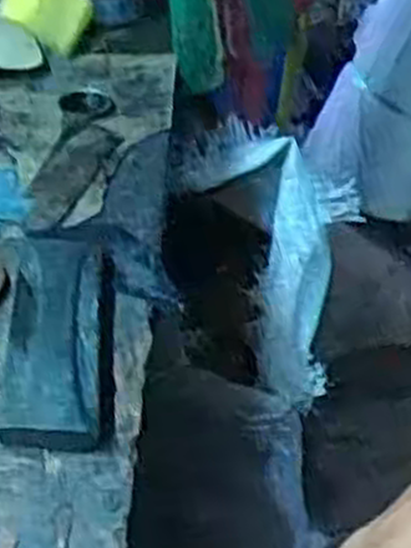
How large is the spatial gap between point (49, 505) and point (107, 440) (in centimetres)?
4.7

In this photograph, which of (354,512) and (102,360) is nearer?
(102,360)

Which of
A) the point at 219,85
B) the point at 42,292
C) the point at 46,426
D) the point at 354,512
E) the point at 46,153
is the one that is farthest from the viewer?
the point at 354,512

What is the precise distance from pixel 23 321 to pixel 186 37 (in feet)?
1.248

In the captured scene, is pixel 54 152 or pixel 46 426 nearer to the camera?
pixel 46 426

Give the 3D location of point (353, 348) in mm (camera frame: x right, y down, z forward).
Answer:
(278, 140, 1867)

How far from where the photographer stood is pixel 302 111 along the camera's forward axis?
2.388 m

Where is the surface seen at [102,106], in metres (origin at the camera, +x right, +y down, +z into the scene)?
(-0.082, -0.134, 0.780)

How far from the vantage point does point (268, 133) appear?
3.278ft

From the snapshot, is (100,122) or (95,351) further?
(100,122)

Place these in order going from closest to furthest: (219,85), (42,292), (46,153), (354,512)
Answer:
(42,292) → (46,153) → (219,85) → (354,512)

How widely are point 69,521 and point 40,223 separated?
0.249 m

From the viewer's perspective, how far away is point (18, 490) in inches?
18.74

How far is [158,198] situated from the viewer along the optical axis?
69.3 centimetres

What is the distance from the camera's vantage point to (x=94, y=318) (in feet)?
1.832

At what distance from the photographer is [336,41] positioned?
2333 mm

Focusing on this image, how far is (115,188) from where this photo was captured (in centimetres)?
69.6

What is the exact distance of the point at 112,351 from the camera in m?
0.545

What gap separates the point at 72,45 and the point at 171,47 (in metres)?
0.098

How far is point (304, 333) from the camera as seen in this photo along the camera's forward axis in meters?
0.897

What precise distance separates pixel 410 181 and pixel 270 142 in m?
1.104

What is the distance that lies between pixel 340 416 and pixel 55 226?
1.129 m

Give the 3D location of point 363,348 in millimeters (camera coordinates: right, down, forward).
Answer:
(296, 140, 1866)
